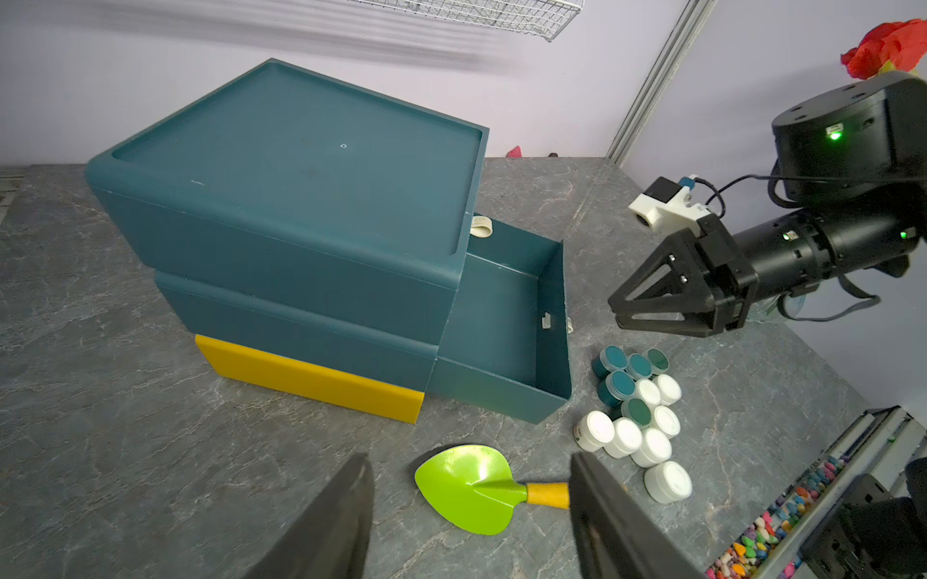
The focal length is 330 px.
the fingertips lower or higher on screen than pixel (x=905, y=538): higher
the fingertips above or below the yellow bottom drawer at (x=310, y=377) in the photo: below
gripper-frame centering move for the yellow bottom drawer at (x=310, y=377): left by 143mm; down by 116mm
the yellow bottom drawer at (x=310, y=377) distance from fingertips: 248mm
